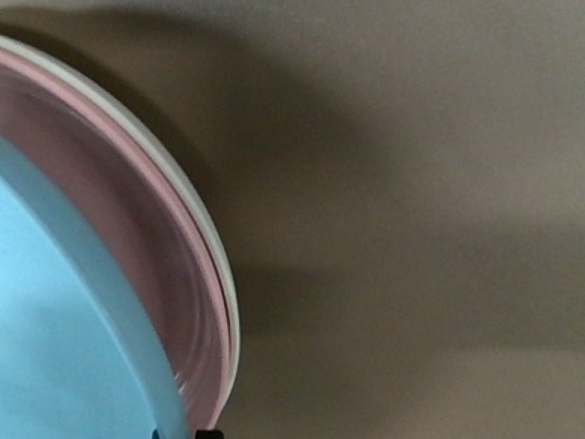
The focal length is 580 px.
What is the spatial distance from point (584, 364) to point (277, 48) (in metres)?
0.140

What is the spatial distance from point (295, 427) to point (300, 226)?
0.326 feet

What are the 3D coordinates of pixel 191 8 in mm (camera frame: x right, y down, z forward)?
(-30, -63, 174)

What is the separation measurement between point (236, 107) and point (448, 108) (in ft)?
0.207

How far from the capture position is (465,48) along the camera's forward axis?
0.528 feet

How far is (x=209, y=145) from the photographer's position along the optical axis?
7.62 inches

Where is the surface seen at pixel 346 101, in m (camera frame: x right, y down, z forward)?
(0.015, -0.034, 0.175)

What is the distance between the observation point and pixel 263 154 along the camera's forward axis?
0.190 m

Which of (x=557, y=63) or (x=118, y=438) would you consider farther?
(x=118, y=438)

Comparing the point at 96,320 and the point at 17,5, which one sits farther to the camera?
the point at 17,5

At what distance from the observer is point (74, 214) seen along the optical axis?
13.4cm

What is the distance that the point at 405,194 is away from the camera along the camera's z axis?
184 mm

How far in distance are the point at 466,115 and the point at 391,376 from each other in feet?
0.334

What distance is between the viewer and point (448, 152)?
0.574 feet

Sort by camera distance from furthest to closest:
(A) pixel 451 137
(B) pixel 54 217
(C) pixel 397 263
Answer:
(C) pixel 397 263
(A) pixel 451 137
(B) pixel 54 217

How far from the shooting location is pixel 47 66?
165 mm

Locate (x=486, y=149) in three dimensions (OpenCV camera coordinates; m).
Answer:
(0.054, -0.020, 0.172)

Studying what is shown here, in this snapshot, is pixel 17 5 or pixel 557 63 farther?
pixel 17 5

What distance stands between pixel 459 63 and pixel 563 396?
11.8cm

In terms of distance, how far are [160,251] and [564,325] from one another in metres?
0.131

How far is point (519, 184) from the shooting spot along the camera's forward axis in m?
0.174

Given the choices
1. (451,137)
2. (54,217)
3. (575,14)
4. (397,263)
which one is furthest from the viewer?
(397,263)

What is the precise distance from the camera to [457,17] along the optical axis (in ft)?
0.518
